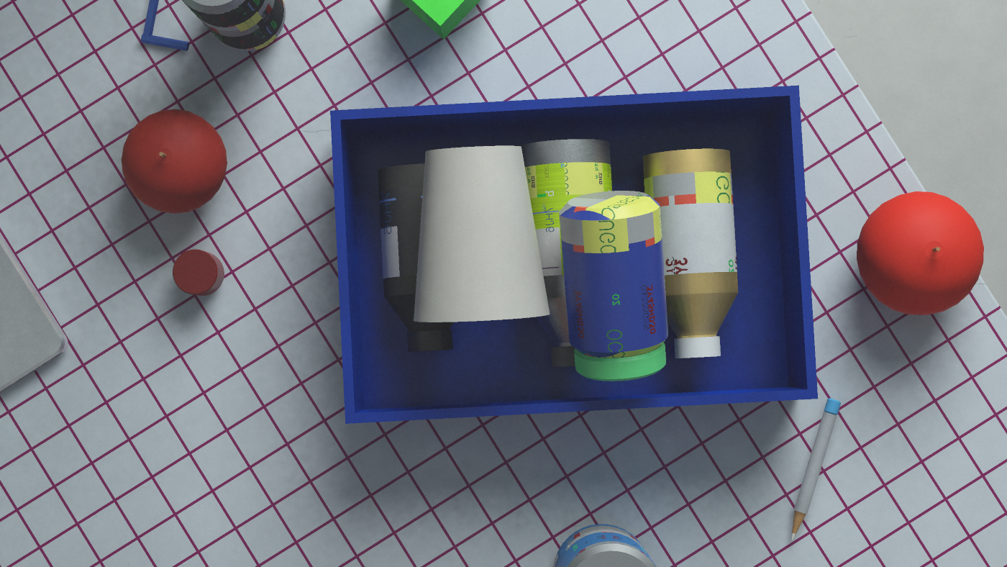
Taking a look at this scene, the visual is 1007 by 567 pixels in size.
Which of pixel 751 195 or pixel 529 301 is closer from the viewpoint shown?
pixel 529 301

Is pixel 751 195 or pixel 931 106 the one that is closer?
pixel 751 195

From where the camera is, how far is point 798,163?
1.059 m

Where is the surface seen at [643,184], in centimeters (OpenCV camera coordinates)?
(9.5, -6.7, 113.1)

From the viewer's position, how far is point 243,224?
1.135 meters

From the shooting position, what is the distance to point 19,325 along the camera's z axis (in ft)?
3.678

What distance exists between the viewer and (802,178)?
3.473ft

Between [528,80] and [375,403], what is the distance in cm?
24.4

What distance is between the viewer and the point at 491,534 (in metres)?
1.125

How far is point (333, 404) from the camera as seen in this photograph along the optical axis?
1.129m

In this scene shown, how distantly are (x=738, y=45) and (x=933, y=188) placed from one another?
783mm

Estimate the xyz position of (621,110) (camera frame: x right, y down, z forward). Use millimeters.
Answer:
(77, -113, 1087)

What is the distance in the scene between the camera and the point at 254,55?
44.87 inches

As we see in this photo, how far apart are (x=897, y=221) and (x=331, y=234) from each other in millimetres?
376

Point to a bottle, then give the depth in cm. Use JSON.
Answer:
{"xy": [695, 243], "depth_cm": 107.2}

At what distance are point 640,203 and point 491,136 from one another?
16.4cm

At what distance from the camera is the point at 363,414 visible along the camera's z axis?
1.054 meters

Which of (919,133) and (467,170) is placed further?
(919,133)

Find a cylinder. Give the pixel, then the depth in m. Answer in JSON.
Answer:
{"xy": [198, 273], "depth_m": 1.107}
